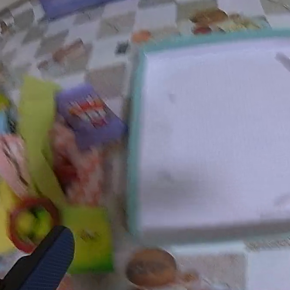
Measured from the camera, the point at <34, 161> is 0.261 m away.
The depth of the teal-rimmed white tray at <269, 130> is 0.249 m.
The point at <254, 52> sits 0.297 m from the camera.
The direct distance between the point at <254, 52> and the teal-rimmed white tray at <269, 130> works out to 0.113 m.
